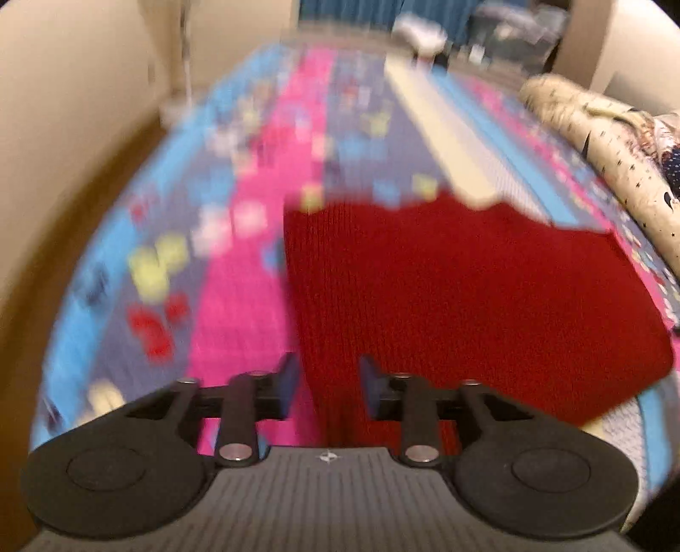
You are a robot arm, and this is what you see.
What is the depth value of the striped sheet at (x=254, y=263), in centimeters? ~30.1 centimeters
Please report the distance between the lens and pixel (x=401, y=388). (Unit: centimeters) ~9.9 centimeters
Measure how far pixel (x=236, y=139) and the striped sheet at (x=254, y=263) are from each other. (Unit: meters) ~0.296 meters
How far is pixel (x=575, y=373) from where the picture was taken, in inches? ~9.8 inches
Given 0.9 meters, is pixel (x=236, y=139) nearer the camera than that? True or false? true
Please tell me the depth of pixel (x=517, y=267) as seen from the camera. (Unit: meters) ~0.332 meters
